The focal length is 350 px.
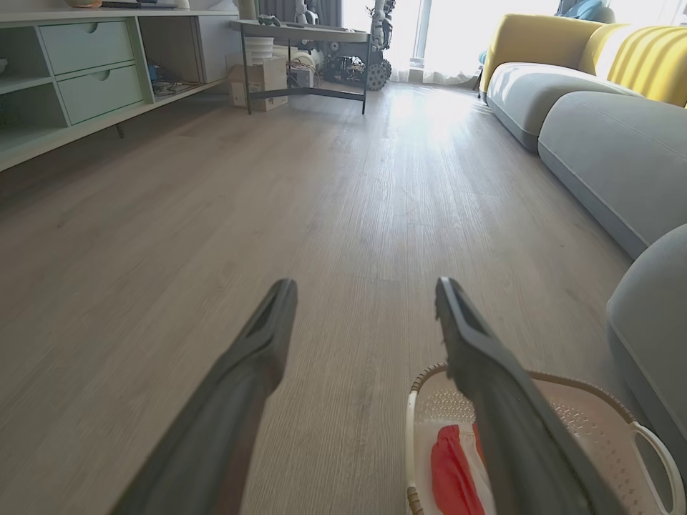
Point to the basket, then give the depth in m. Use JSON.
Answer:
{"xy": [592, 408], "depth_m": 0.465}

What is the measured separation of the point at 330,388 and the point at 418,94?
3098 mm

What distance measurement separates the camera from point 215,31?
6.370 feet

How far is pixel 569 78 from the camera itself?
65.78 inches

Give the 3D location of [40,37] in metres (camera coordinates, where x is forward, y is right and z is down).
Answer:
(1.071, -0.919, -0.668)

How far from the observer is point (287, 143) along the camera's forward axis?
69.35 inches

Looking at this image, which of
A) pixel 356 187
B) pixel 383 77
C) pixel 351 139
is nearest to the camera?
pixel 356 187

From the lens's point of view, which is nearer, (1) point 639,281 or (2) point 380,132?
(1) point 639,281

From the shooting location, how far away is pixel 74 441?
22.26 inches

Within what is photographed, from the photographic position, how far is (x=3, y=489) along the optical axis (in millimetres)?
507

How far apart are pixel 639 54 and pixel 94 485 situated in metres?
2.726

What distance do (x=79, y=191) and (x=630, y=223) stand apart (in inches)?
70.29

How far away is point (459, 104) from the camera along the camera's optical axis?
2.812 metres

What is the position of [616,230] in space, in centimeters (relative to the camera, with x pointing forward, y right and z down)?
(101.1, 85.6, -8.3)

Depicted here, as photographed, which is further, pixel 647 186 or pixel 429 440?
pixel 647 186

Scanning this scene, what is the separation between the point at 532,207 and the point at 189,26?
6.207 ft

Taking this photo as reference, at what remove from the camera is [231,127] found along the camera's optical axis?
1.943 m

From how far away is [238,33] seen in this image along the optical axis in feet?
7.021
